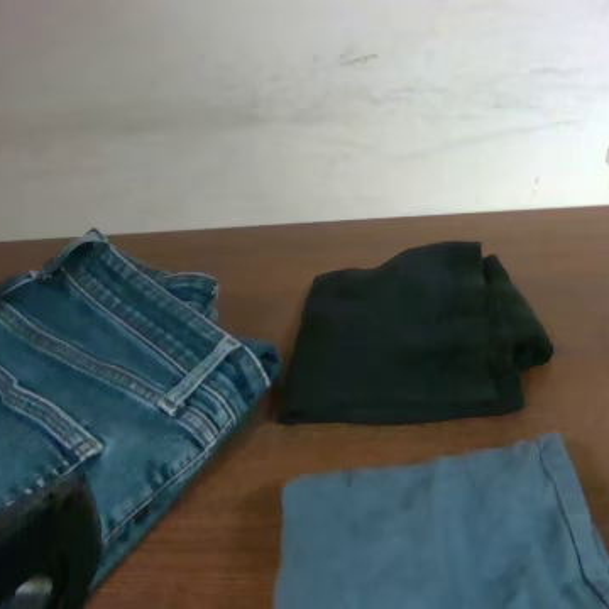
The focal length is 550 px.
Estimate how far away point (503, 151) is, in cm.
58.3
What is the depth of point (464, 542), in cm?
23.1
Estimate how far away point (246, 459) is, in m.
0.330
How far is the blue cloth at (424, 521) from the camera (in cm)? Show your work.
Actual size ≈ 13.3 cm
Edges: (285, 521), (591, 521)
Apparent size = 591 − 285 = 306 px
Distance = focal length × actual size ÷ apparent size = 550 × 13.3 ÷ 306 = 23.9 cm
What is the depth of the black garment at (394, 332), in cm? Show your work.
Actual size ≈ 18.1 cm
Edges: (298, 332), (543, 332)
Apparent size = 543 − 298 = 245 px
Distance = focal length × actual size ÷ apparent size = 550 × 18.1 ÷ 245 = 40.6 cm
